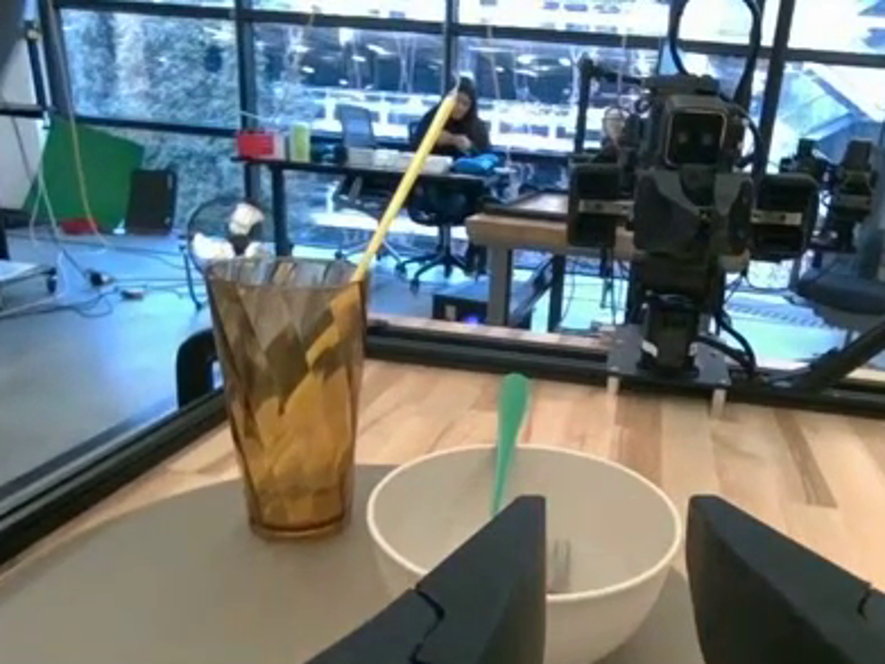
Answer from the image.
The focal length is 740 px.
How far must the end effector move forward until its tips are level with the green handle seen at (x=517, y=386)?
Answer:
About 32.5 cm
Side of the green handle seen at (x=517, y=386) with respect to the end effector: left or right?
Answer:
Left
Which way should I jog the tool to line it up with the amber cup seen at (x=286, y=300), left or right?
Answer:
Left
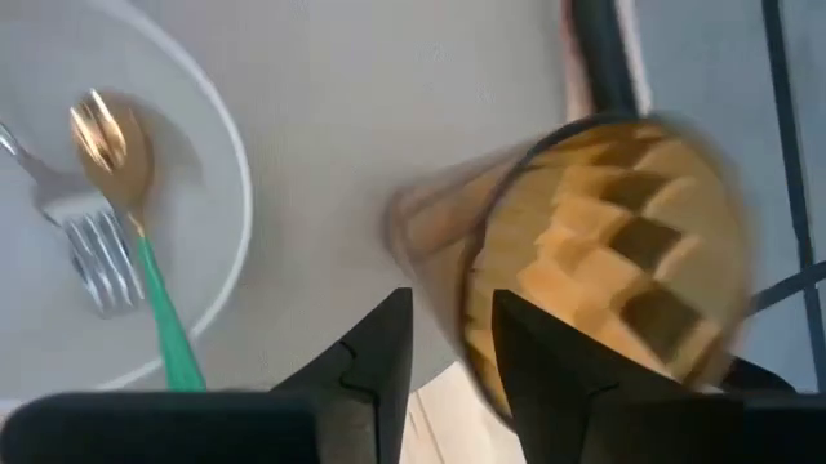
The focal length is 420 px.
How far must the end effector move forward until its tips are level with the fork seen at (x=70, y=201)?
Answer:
About 9.2 cm
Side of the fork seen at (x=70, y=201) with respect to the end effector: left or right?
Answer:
Left
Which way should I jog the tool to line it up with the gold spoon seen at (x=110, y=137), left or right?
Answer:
Left
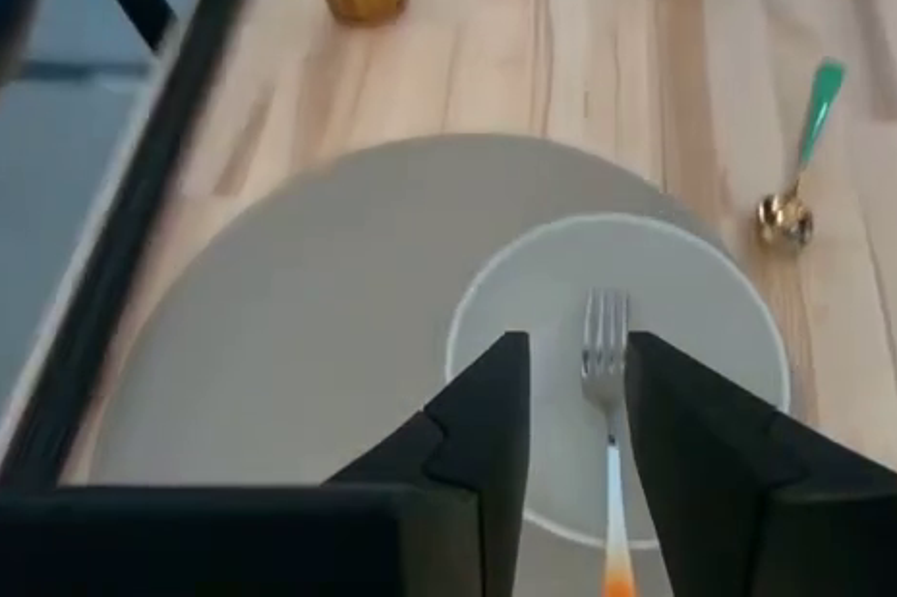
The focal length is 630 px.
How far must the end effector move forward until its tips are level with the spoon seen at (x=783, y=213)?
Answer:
About 27.8 cm
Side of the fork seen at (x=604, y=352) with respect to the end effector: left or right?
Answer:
Right
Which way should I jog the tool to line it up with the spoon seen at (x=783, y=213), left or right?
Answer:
Right
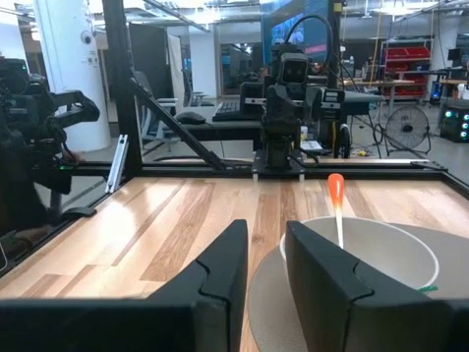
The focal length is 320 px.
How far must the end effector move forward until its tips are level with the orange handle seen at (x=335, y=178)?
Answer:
About 30.0 cm
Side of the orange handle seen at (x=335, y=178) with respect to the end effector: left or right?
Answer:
Right
